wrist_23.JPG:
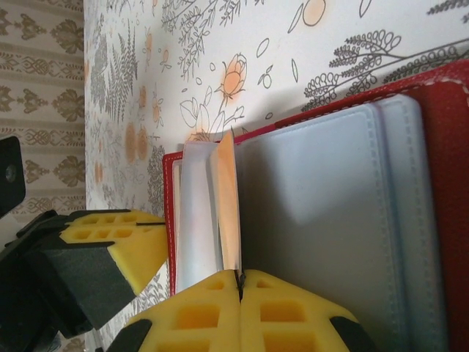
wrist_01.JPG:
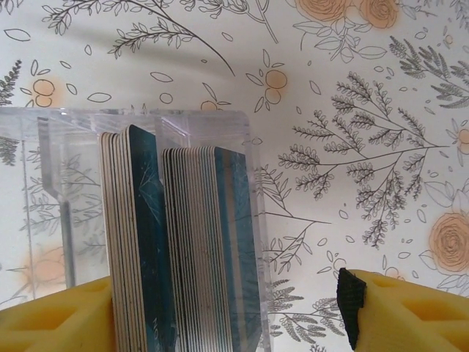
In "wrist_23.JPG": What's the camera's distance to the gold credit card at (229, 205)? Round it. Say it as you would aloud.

four inches

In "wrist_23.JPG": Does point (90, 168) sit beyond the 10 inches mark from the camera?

yes

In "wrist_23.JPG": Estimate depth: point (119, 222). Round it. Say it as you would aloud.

seven inches

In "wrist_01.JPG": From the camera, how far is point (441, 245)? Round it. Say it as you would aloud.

seven inches

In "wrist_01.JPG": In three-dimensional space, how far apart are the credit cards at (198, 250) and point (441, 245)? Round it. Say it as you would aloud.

seven inches

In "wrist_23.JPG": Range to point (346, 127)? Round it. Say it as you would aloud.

three inches

